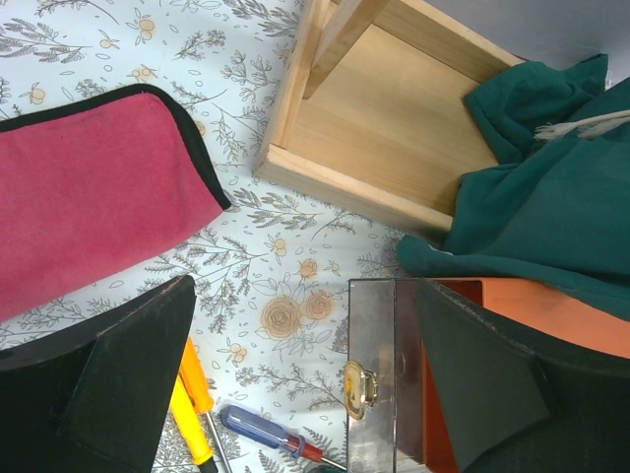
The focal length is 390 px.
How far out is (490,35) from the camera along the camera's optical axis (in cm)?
52.2

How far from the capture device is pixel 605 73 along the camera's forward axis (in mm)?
549

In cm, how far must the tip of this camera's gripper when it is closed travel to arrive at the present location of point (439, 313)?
5.1

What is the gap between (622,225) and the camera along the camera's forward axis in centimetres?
26.6

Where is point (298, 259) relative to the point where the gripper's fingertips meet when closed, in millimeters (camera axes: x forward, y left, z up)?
(239, 7, -2)

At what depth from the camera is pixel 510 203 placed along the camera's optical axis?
39.6 centimetres

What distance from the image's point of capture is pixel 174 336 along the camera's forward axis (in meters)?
0.129

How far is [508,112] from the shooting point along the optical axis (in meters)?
0.467

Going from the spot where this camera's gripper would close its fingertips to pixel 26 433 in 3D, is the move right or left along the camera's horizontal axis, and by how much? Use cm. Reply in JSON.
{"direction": "left", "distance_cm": 4.5}

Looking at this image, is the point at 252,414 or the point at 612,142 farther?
the point at 612,142

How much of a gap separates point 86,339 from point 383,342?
0.217 meters

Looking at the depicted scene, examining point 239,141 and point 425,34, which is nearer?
point 239,141

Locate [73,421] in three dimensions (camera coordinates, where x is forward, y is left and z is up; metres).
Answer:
(0.074, 0.046, -0.035)

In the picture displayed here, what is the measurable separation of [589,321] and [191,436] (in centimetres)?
34.7

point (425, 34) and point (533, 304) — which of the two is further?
point (425, 34)

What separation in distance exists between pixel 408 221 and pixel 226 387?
23.8cm

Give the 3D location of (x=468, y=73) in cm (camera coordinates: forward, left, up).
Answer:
(47.7, -20.1, 20.8)

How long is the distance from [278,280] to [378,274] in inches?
4.45

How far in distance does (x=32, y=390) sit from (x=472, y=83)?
1.783 ft

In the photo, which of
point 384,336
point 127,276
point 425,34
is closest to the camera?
point 384,336

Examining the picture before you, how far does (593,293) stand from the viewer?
26.4 centimetres

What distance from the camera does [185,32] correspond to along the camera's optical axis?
14.54 inches

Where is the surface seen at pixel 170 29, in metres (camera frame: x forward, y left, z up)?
(0.365, 0.130, 0.201)

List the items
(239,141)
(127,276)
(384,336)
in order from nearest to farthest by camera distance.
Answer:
(384,336)
(127,276)
(239,141)

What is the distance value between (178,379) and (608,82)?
2.421ft

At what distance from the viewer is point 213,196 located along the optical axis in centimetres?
33.5

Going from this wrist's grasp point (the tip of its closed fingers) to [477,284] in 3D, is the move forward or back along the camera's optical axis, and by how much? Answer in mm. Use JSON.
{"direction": "forward", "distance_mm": 140}
